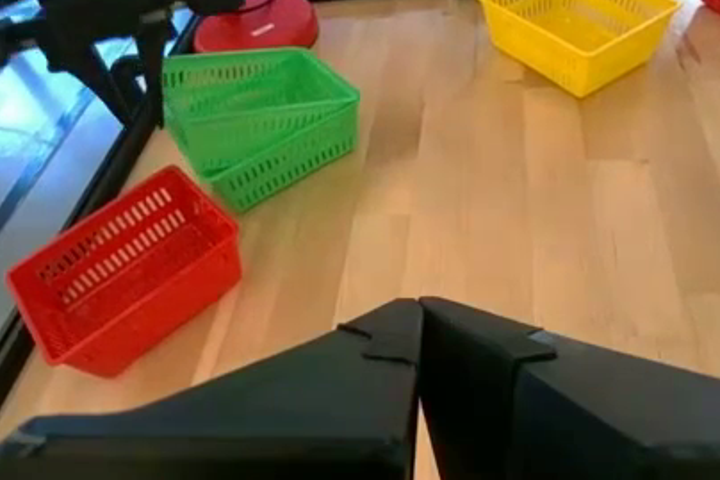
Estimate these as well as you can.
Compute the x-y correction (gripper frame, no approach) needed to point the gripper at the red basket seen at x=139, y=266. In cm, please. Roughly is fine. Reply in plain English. Shift 20 cm to the left and 14 cm down.
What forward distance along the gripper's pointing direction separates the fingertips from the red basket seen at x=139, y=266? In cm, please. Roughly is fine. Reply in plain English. Roughly 35 cm.
